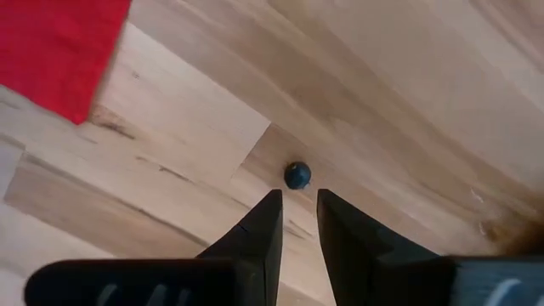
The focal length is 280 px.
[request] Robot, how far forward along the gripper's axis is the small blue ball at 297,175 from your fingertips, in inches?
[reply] Estimated 1.5 in.
